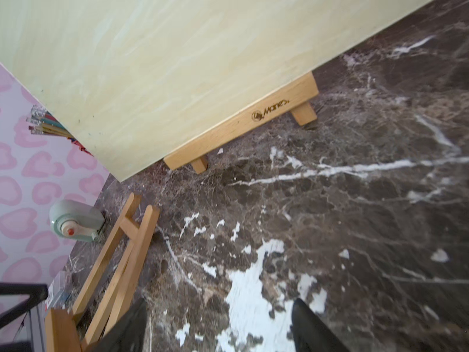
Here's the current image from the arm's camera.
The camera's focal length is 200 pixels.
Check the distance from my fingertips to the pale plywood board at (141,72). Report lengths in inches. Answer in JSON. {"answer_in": 8.5}
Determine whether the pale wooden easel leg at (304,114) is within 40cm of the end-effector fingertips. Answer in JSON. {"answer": true}
